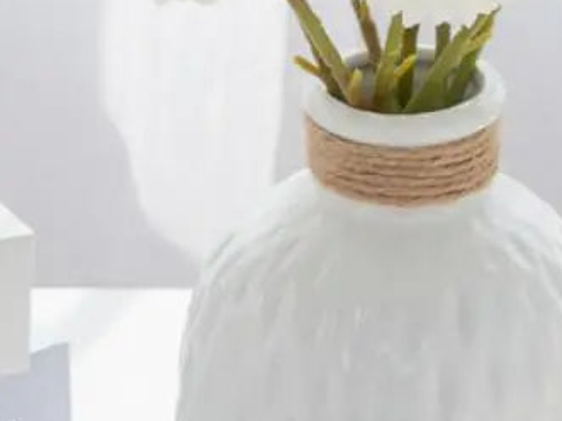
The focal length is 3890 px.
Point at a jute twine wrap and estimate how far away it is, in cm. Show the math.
Pixel: (403, 167)
Edge pixels: (308, 165), (496, 168)
Span in the image = √((496 - 308)² + (168 - 165)²) = 188 px
Real span ≈ 4.2 cm
Distance from the camera = focal length × real span / span in the image = 3890 × 4.2 / 188 = 86.9 cm
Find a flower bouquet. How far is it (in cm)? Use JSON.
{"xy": [406, 214], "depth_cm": 86.4}
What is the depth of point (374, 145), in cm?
85.7
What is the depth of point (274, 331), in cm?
86.3
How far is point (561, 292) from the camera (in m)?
0.87
